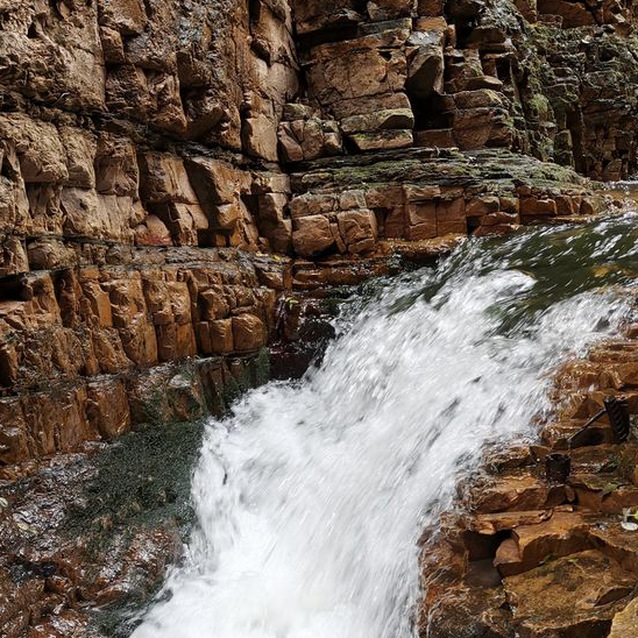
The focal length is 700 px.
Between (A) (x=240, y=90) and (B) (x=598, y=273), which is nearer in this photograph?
(B) (x=598, y=273)

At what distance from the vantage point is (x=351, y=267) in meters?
10.4

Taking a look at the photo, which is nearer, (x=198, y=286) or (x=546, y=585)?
(x=546, y=585)

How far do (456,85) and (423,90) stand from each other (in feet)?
2.58

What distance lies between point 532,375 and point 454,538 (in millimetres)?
1930

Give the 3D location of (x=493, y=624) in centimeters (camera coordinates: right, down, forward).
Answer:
(108, 189, 428)

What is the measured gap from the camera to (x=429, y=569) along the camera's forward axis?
16.5ft

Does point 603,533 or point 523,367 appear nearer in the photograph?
point 603,533

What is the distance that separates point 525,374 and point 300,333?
3995 mm

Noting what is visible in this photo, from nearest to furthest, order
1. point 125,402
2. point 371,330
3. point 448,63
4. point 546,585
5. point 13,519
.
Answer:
point 546,585 < point 13,519 < point 125,402 < point 371,330 < point 448,63

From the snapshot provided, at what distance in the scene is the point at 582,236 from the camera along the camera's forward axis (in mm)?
9518

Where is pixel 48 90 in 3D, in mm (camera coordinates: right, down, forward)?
(-2774, -2348, 7230)

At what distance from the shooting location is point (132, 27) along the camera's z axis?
8304 millimetres

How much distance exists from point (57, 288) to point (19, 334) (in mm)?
738

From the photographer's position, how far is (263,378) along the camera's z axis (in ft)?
31.1

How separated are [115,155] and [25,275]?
1.92 m

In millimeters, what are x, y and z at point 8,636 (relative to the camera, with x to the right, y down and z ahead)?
(-2532, 2593, 5772)

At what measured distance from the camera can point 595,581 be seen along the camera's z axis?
4.20 m

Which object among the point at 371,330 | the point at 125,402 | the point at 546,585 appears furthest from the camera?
the point at 371,330

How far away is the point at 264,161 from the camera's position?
10.7 m

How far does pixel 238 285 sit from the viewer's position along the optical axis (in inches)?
370

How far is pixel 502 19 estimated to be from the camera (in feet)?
43.4

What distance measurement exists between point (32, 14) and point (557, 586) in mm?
7045
